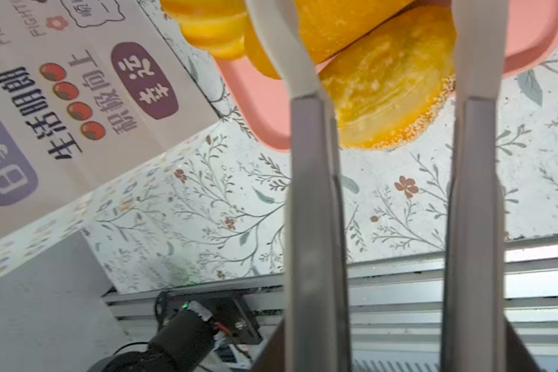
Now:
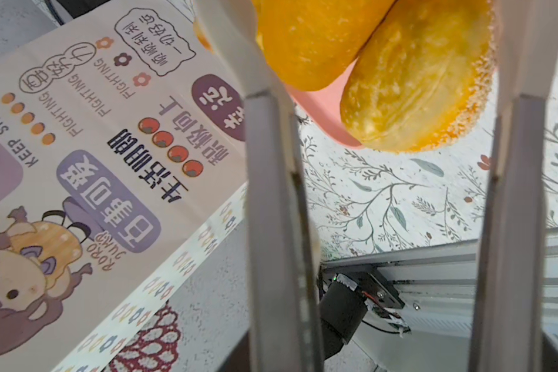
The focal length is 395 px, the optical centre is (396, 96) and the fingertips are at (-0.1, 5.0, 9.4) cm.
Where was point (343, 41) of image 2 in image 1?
[330, 40]
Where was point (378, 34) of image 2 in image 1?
[363, 42]
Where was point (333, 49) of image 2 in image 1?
[318, 43]
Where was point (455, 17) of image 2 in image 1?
[440, 41]
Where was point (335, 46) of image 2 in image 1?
[321, 42]
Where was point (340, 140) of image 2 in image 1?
[265, 141]
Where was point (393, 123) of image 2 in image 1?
[363, 114]
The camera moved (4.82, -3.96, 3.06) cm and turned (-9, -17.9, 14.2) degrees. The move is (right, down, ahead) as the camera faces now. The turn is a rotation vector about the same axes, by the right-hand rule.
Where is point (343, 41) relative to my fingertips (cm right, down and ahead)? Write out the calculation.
In image 1: (330, 40)
Lens distortion: small
Without the rotation = (330, 40) rotated by (9, 17.9, -14.2) degrees = (433, -21)
Shift in x = 433 − 343 = 90 px
Pixels from centre = 433 − 396 = 37 px
Depth = (focal length × move right − pixels from centre × move ahead) / shift = (395 × 4.82 − 37 × 3.06) / 90 = (1903.9 − 113.22) / 90 = 1790.68 / 90 = 19.9 cm
Right of the camera ≈ -2.7 cm
Down from the camera ≈ -2.6 cm
Offset = (right, down, depth) − fingertips = (-2.7, -2.6, 19.9) − (-0.1, 5.0, 9.4) = (-2.6, -7.6, 10.5) cm
Would the fingertips close on that exact spot? no
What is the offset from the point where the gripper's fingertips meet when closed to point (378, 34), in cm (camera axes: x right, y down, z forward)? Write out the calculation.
In image 1: (363, 42)
Lens distortion: small
Without the rotation = (363, 42) rotated by (9, 17.9, -14.2) degrees = (467, -30)
Shift in x = 467 − 378 = 89 px
Pixels from centre = 467 − 396 = 71 px
Depth = (focal length × move right − pixels from centre × move ahead) / shift = (395 × 4.82 − 71 × 3.06) / 89 = (1903.9 − 217.26) / 89 = 1686.64 / 89 = 19.0 cm
Right of the camera ≈ -0.9 cm
Down from the camera ≈ -2.8 cm
Offset = (right, down, depth) − fingertips = (-0.9, -2.8, 19.0) − (-0.1, 5.0, 9.4) = (-0.8, -7.8, 9.6) cm
Would the fingertips close on that exact spot? no
